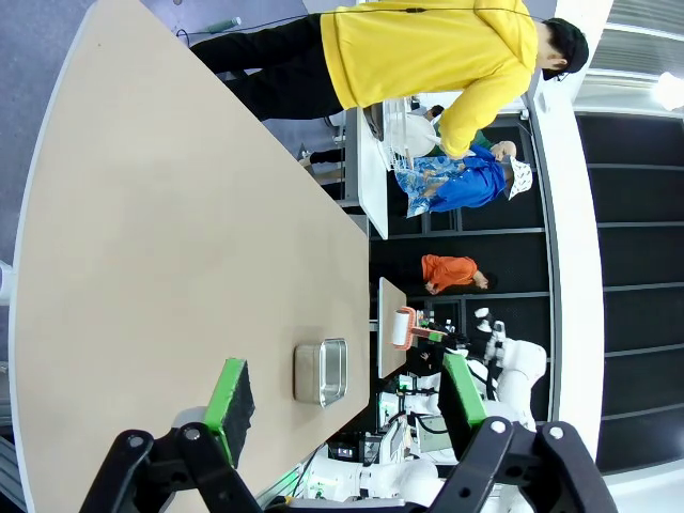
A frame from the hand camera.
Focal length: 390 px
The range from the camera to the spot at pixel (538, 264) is 3.30 m.
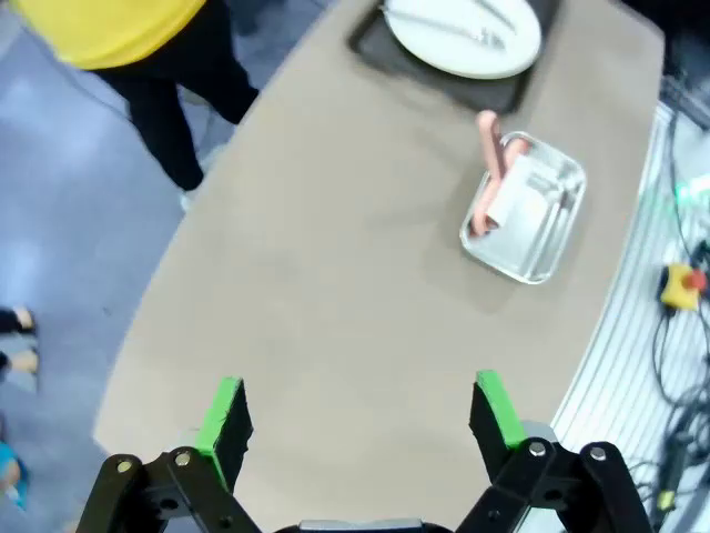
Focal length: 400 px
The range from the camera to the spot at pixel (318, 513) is 0.48 m.
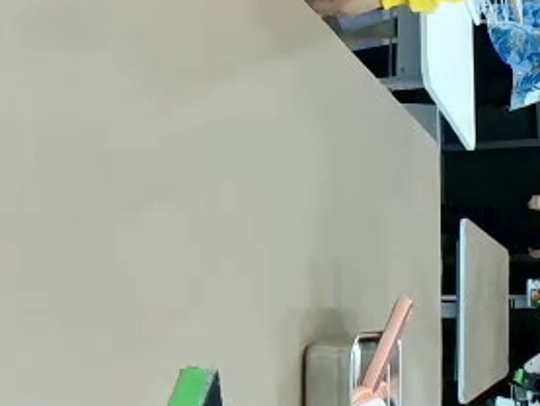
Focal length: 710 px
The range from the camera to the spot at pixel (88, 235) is 0.42 m.
